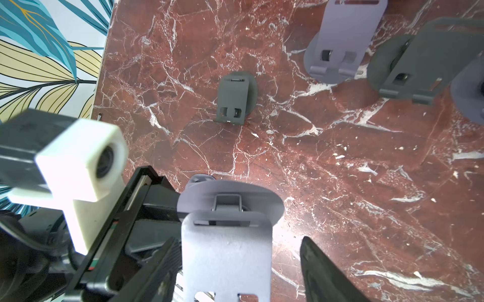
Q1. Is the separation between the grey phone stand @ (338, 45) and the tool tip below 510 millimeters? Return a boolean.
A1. True

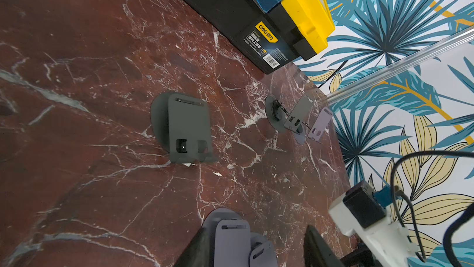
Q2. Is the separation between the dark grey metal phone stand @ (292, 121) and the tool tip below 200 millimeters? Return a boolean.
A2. False

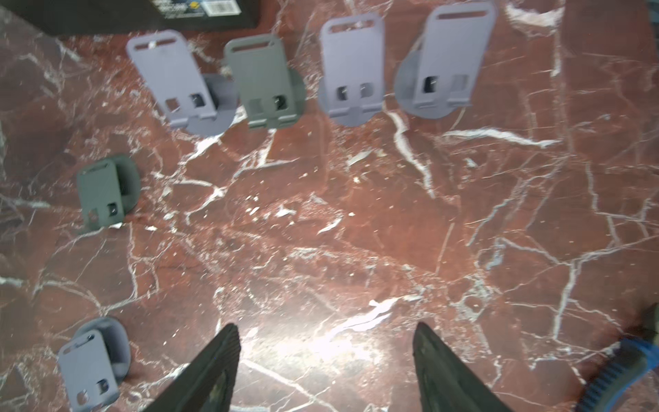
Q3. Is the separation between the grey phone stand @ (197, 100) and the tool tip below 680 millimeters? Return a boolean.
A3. True

